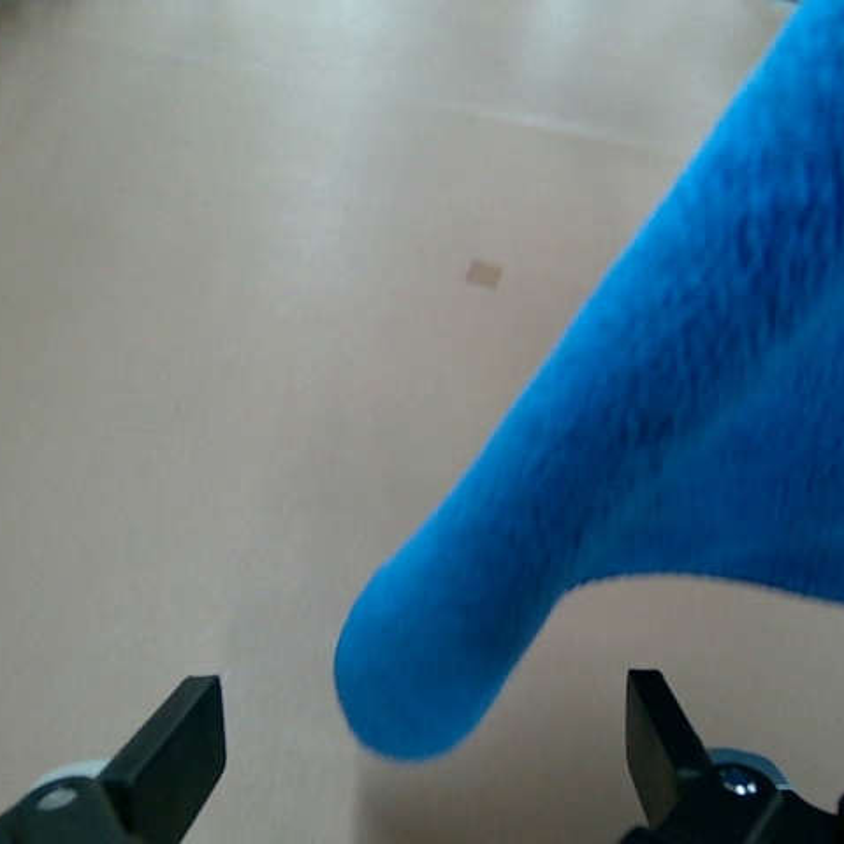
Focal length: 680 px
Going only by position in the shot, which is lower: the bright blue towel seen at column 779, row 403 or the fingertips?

the fingertips

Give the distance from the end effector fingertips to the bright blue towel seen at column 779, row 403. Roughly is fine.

approx 10 centimetres

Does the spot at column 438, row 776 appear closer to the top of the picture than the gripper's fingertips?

no

